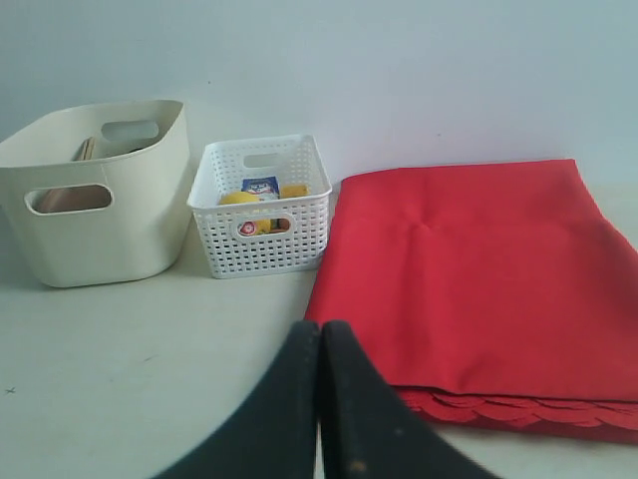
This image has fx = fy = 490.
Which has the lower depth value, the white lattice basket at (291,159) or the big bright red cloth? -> The big bright red cloth
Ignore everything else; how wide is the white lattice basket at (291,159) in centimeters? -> 13.2 centimeters
